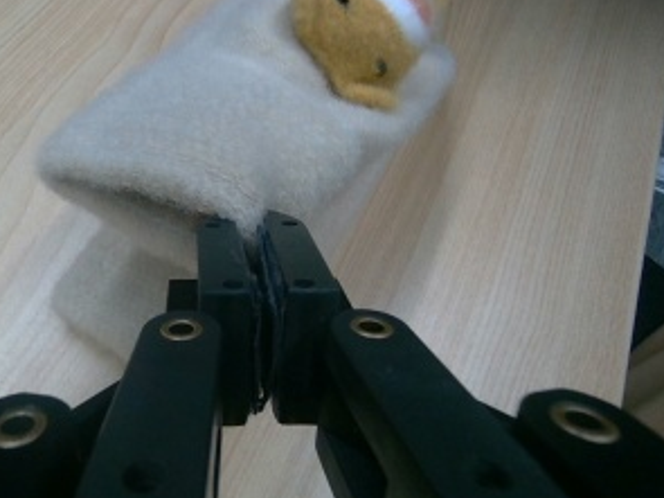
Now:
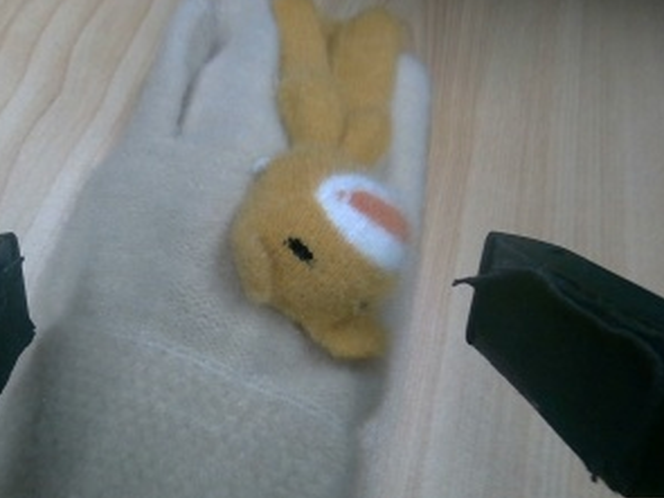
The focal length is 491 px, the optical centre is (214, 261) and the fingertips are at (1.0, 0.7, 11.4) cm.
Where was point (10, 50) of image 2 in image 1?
[123, 29]
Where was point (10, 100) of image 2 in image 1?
[119, 62]
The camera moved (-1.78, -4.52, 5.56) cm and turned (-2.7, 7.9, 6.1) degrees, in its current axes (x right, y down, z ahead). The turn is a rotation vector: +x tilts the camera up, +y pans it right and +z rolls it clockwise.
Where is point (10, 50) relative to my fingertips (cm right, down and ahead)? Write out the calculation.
In image 1: (123, 29)
Lens distortion: small
Corrected for the turn = (123, 29) rotated by (2.7, -7.9, -6.1) degrees = (20, 5)
Shift in y = 5 - 50 = -45 px
Pixels from centre = 5 - 261 = -256 px
Depth = (focal length * move down - pixels from centre * move ahead) / shift = (491 * (-4.52) - (-256) * 5.56) / (-45) = (-2219.32 - (-1423.36)) / (-45) = -795.96 / (-45) = 17.7 cm
Right of the camera = (x - centre x) * depth / focal length = (10 - 214) * 17.7 / 491 = -7.4 cm
Down from the camera = (y - centre y) * depth / focal length = (50 - 261) * 17.7 / 491 = -7.6 cm
From the fingertips = (right, down, depth) - fingertips = (-7.4, -7.6, 17.7) - (1.0, 0.7, 11.4) = (-8.4, -8.3, 6.3) cm
Is that point where the fingertips would close? no
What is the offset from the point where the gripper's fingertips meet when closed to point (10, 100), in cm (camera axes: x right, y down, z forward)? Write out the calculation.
In image 1: (119, 62)
Lens distortion: small
Corrected for the turn = (119, 62) rotated by (2.7, -7.9, -6.1) degrees = (20, 41)
Shift in y = 41 - 100 = -59 px
Pixels from centre = 41 - 261 = -220 px
Depth = (focal length * move down - pixels from centre * move ahead) / shift = (491 * (-4.52) - (-220) * 5.56) / (-59) = (-2219.32 - (-1223.2)) / (-59) = -996.12 / (-59) = 16.9 cm
Right of the camera = (x - centre x) * depth / focal length = (10 - 214) * 16.9 / 491 = -7.0 cm
Down from the camera = (y - centre y) * depth / focal length = (100 - 261) * 16.9 / 491 = -5.5 cm
From the fingertips = (right, down, depth) - fingertips = (-7.0, -5.5, 16.9) - (1.0, 0.7, 11.4) = (-8.0, -6.2, 5.5) cm
Is that point where the fingertips would close? no
